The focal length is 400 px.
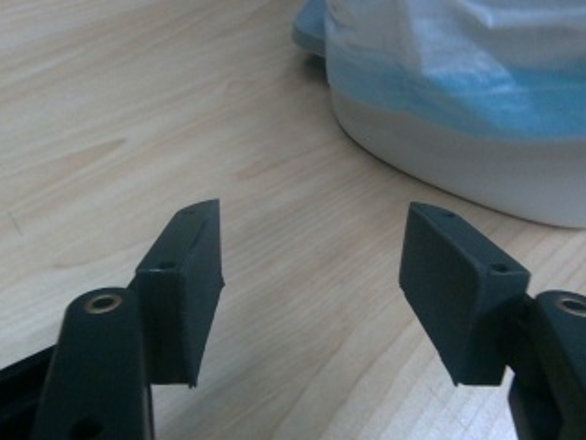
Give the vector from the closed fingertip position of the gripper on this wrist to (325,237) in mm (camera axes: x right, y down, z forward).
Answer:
(10, 1, 75)

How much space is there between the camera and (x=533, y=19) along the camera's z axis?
0.112 m

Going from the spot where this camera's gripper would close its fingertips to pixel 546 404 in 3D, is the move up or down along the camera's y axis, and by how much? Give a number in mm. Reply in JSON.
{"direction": "down", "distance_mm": 23}

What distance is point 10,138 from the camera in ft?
0.641

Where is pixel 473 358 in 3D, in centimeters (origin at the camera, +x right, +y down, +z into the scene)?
(3.6, 2.8, 8.1)

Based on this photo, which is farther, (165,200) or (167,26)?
(167,26)

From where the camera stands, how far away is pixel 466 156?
0.589 ft

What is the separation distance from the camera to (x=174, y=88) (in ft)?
0.754

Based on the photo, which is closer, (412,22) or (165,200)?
(412,22)

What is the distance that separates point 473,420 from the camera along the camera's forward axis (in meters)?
0.153

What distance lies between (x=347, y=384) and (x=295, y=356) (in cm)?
2.2

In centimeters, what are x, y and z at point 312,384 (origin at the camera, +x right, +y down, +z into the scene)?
(0.7, 6.3, 15.3)

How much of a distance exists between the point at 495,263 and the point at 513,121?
0.246 ft

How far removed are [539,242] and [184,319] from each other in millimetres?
193

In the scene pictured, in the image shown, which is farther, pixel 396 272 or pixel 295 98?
pixel 295 98

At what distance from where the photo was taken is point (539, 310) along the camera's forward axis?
0.071 meters

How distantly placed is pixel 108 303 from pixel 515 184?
6.95 inches

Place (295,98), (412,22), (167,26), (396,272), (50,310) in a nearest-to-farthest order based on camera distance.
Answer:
(412,22)
(50,310)
(396,272)
(295,98)
(167,26)

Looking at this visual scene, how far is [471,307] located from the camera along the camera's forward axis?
0.258 ft

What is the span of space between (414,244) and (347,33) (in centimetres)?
9.2

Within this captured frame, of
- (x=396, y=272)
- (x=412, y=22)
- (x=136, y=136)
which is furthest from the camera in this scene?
(x=136, y=136)

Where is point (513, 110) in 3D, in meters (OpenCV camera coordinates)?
(0.071, -0.035, 0.130)

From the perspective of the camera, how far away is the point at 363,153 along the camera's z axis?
0.221m

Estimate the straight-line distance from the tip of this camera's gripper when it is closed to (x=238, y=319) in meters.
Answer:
0.065

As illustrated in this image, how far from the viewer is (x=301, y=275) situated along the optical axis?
177 millimetres

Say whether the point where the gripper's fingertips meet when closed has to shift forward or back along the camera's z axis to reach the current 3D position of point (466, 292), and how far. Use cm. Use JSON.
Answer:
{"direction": "back", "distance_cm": 3.3}

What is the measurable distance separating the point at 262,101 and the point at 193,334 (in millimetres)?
179
